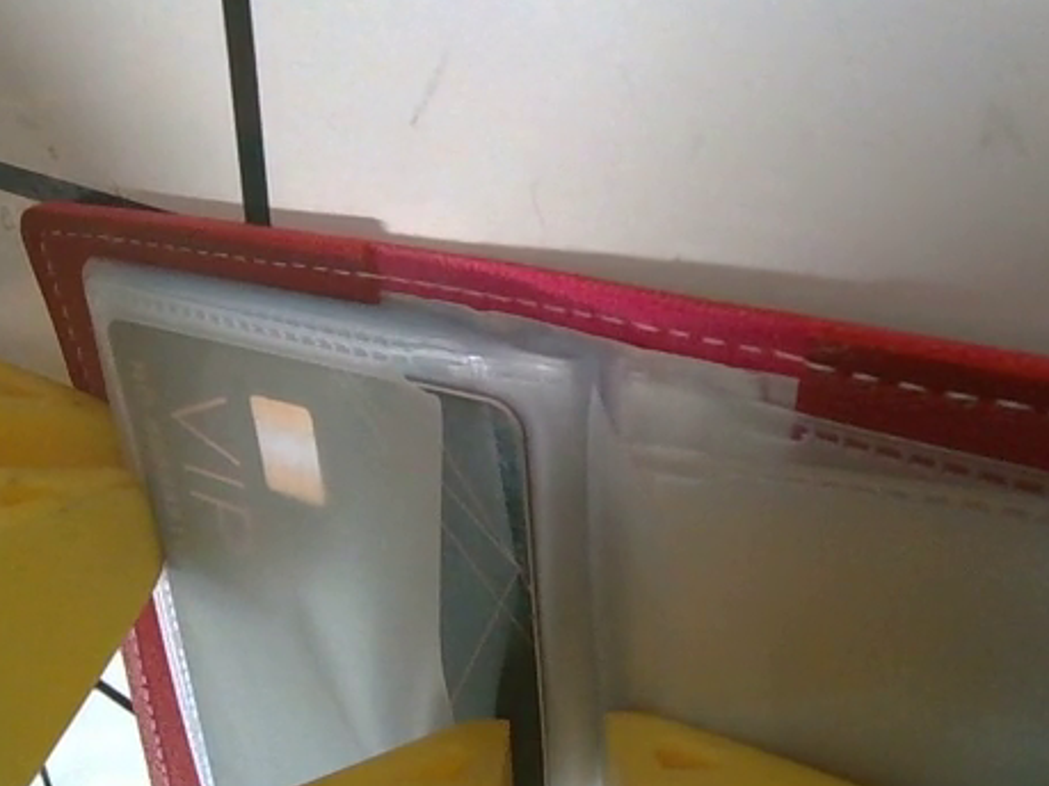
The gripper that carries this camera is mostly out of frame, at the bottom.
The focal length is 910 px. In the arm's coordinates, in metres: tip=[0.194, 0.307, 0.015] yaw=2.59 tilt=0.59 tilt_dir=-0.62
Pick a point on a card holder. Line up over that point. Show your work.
Card holder: pixel (803, 544)
Where the gripper would land: (560, 760)
Error right in the image ≈ 0.022 m
Error up in the image ≈ 0.032 m
Image right, in the arm's axes = (cos(yaw), sin(yaw)) = (cos(2.59), sin(2.59)) = (-0.852, 0.524)
Image up, in the arm's axes = (-sin(yaw), cos(yaw)) = (-0.524, -0.852)
Move = error right × image right + error up × image up = 0.022 × (-0.852, 0.524) + 0.032 × (-0.524, -0.852) = (-0.036, -0.016) m
Goal = tip + move = (0.194, 0.307) + (-0.036, -0.016) = (0.158, 0.291) m
Length of the move = √((-0.036)² + (-0.016)²) = 0.039 m
Already lined up (within 0.02 m)? 0.039 ≥ 0.02, so no
